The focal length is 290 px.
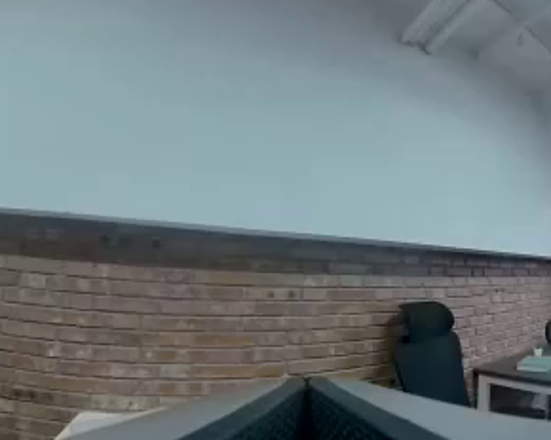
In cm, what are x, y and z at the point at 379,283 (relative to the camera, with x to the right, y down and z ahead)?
(48.0, 29.6, 125.6)

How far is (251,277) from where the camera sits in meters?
1.107

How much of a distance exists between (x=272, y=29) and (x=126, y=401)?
1708mm

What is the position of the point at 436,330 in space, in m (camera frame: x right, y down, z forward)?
(0.722, 0.503, 1.120)

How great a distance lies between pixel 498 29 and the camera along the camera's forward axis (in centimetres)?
157.8

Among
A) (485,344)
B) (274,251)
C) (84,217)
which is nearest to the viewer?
(84,217)

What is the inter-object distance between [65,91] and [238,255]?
36.59 inches

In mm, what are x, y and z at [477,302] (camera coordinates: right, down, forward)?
(1190, 482, 1409)

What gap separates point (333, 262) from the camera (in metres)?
1.220

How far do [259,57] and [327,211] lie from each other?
30.03 inches

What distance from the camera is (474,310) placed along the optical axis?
138.8 centimetres

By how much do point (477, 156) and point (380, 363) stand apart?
4.497ft

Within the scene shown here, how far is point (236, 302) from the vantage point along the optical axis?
106.6cm

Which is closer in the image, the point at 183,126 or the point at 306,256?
the point at 183,126

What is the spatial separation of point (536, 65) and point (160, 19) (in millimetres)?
2881

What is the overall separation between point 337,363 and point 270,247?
568mm

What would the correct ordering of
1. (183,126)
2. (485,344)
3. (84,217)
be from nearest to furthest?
(84,217) → (183,126) → (485,344)

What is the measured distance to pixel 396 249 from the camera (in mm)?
1333

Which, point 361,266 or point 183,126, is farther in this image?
point 361,266

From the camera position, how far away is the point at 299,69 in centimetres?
126.3

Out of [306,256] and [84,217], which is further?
[306,256]

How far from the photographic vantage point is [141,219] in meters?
0.917

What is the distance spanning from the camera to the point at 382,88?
4.594ft
